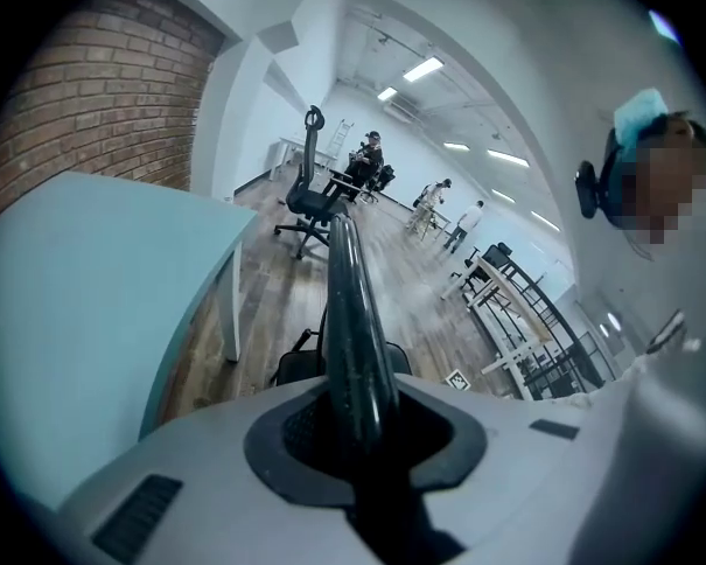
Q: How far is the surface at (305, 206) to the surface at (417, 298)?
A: About 1.64 m
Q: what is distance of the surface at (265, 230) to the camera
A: About 1.75 m
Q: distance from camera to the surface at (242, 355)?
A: About 0.86 m
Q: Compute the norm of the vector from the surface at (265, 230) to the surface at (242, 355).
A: About 1.35 m
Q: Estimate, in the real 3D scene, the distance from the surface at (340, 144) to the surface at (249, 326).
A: About 7.40 m
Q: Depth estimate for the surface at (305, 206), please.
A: About 1.43 m
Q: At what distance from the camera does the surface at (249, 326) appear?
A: About 0.99 m
